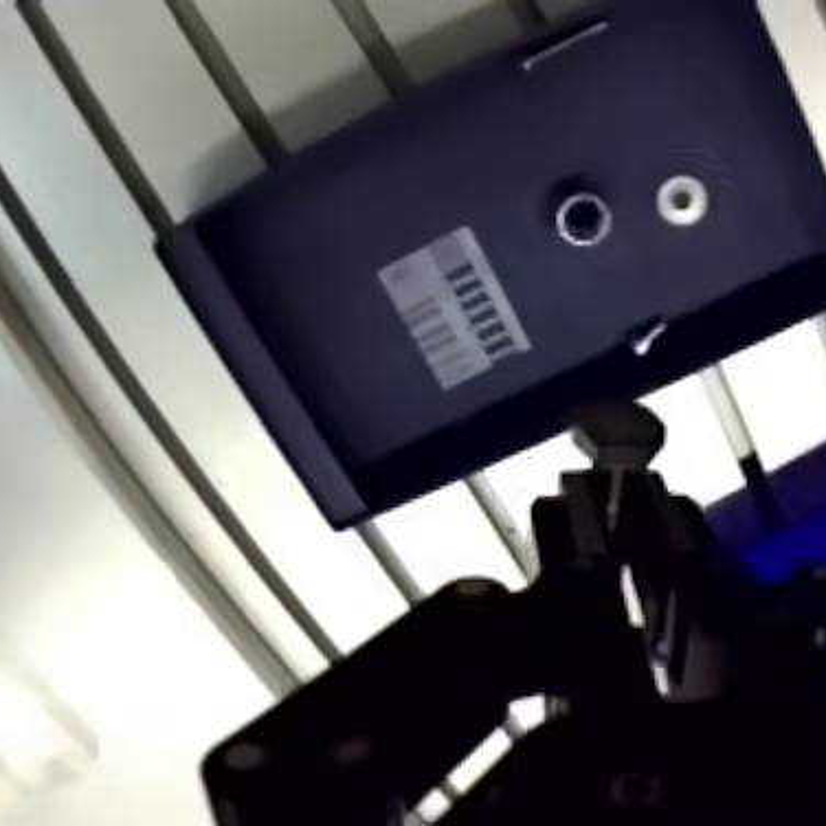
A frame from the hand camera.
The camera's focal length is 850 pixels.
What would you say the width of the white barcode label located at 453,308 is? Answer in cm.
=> 3.7 centimeters
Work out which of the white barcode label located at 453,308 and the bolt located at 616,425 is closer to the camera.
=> The bolt
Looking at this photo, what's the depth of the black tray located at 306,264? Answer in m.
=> 0.289 meters
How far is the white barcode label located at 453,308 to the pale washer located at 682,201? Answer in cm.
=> 8.9 centimeters
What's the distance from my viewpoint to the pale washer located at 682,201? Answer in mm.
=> 278 millimeters
